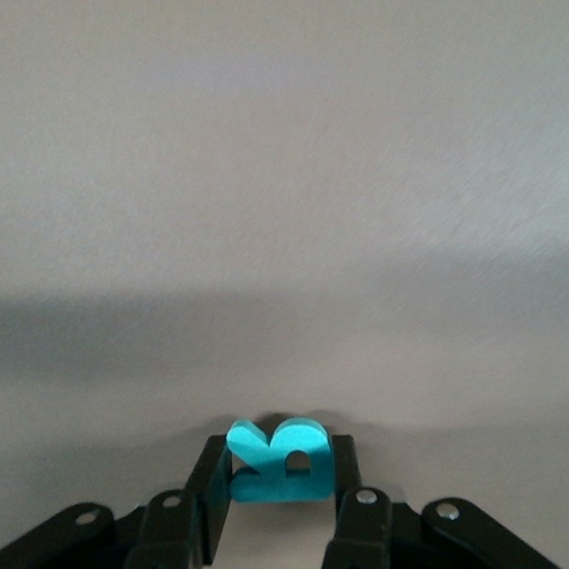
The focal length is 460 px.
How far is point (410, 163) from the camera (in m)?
0.17
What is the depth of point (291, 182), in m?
0.17
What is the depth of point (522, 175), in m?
0.17
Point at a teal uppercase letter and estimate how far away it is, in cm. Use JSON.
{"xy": [264, 481], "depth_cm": 14.5}
